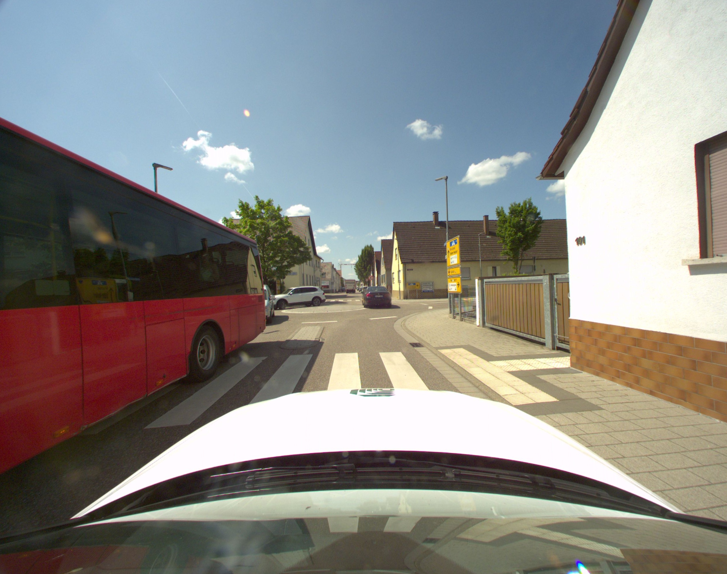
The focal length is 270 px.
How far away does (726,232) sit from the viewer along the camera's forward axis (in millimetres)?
2721

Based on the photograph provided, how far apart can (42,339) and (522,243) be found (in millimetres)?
29394

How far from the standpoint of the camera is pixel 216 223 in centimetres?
552

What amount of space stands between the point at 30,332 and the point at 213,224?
143 inches

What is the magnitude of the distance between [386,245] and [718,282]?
43071 mm

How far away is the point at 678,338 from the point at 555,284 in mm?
2885

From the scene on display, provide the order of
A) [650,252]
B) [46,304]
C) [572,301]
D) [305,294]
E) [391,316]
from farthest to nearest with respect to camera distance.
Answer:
[305,294]
[391,316]
[572,301]
[650,252]
[46,304]

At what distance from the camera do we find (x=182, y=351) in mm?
3973

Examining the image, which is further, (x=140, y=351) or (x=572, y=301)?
(x=572, y=301)

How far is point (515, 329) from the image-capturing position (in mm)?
7312

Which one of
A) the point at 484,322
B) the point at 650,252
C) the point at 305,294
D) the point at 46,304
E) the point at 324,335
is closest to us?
the point at 46,304

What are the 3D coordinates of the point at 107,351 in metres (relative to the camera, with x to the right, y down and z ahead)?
(-2.66, 0.67, 2.77)

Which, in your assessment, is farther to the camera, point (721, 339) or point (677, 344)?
point (677, 344)

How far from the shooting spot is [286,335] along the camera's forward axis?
8.78 m

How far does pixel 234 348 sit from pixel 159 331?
2307 mm

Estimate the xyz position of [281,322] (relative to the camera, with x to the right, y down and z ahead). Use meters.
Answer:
(-4.05, 1.69, 12.58)

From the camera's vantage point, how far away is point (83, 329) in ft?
8.34

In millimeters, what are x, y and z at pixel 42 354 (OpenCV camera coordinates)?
(-2641, 550, 2203)

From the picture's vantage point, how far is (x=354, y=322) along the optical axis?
1156 cm

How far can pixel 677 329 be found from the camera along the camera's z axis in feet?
10.2

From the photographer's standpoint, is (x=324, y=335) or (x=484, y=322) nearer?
(x=324, y=335)

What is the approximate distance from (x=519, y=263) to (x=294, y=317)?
25.5 metres

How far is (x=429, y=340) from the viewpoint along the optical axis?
7.34 m
